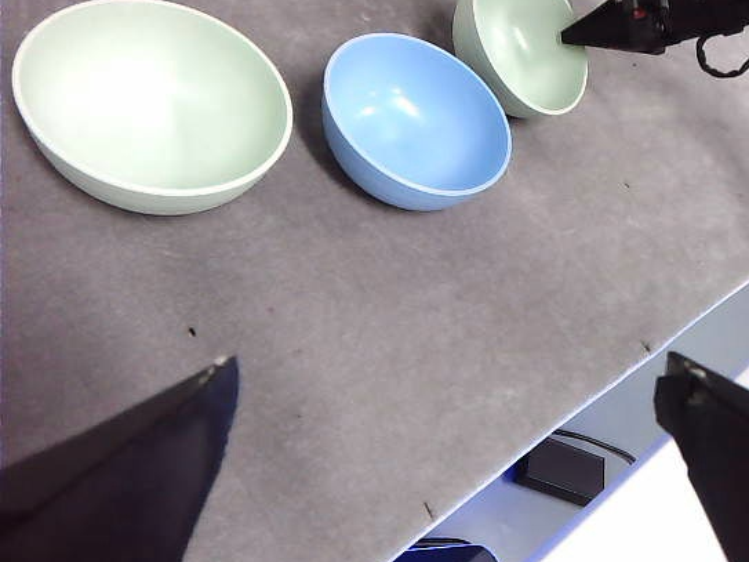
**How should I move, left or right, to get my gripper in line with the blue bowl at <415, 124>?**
left

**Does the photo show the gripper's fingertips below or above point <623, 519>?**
above

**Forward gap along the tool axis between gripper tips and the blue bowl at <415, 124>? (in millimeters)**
373

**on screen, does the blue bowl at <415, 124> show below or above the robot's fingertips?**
above

